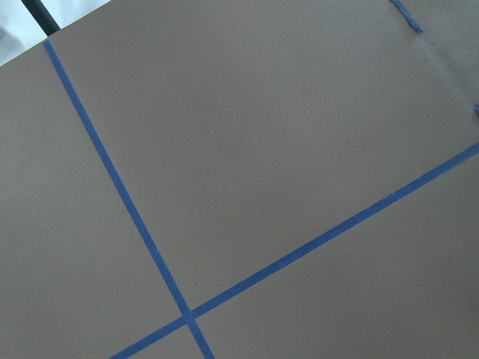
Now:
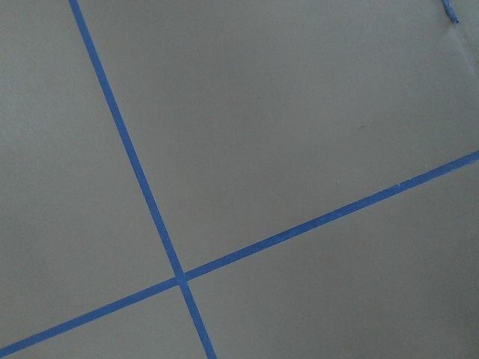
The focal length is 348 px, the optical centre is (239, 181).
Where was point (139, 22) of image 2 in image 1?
[121, 74]
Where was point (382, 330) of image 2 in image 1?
[401, 346]
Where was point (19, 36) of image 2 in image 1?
[10, 102]
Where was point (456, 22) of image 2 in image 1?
[420, 31]
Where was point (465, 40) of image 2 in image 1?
[433, 47]
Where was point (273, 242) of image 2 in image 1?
[276, 268]
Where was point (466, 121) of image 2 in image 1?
[448, 122]
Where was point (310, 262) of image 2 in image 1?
[316, 284]
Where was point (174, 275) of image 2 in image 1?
[181, 315]
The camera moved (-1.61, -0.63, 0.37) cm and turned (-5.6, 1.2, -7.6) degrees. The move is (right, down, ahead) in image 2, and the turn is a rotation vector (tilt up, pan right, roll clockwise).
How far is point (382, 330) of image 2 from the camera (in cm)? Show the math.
Match in image 1: (401, 346)
Lens distortion: small
Corrected for the turn = (401, 346) rotated by (5.6, -1.2, 7.6) degrees = (366, 323)
Shift in x = 366 − 382 = -16 px
Pixels from centre = 366 − 239 = 127 px
Depth = (focal length × move right − pixels from centre × move ahead) / shift = (348 × (-1.61) − 127 × 0.37) / (-16) = (-560.28 − 46.99) / (-16) = -607.27 / (-16) = 38.0 cm
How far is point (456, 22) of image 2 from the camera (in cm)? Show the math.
Match in image 1: (420, 31)
Lens distortion: small
Corrected for the turn = (420, 31) rotated by (5.6, -1.2, 7.6) degrees = (440, 17)
Shift in x = 440 − 456 = -16 px
Pixels from centre = 440 − 239 = 201 px
Depth = (focal length × move right − pixels from centre × move ahead) / shift = (348 × (-1.61) − 201 × 0.37) / (-16) = (-560.28 − 74.37) / (-16) = -634.65 / (-16) = 39.7 cm
